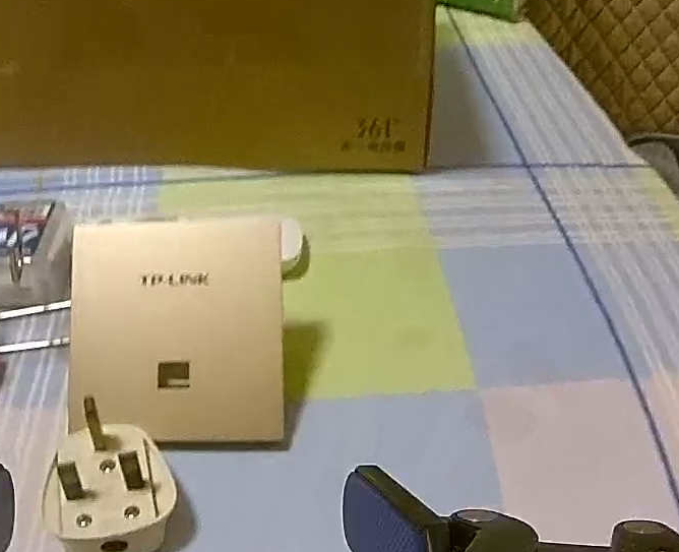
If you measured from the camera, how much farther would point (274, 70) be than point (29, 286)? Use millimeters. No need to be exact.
58 mm.
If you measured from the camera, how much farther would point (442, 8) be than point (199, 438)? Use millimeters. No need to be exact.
358 mm.
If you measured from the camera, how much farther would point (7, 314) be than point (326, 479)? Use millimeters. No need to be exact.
58 mm.
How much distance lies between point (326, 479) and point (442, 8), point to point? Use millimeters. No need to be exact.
487 mm.
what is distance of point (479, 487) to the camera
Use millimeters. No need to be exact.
278 mm.
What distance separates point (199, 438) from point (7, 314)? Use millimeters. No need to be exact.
126 mm.
